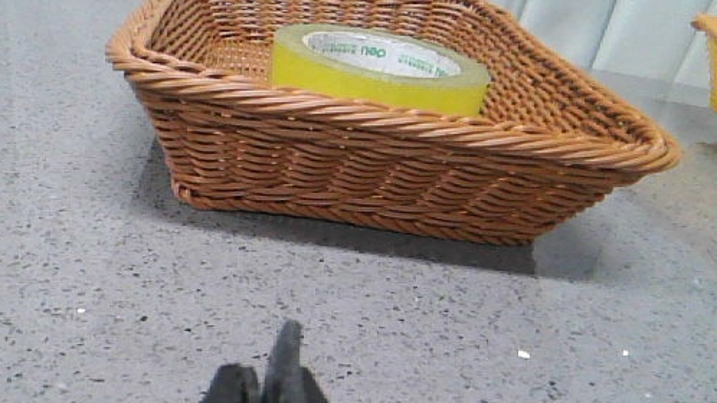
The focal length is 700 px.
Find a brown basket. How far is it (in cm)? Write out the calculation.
Pixel: (385, 173)
Opposite edges: (114, 68), (677, 146)
Apparent span = sqrt((677 - 114)**2 + (146 - 68)**2) = 568 px
Physical span ~ 23.1 cm
Distance from the camera = focal length * physical span / apparent span = 700 * 23.1 / 568 = 28.5 cm
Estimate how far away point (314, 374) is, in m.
0.229
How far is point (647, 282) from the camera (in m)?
0.328
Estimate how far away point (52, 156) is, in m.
0.340
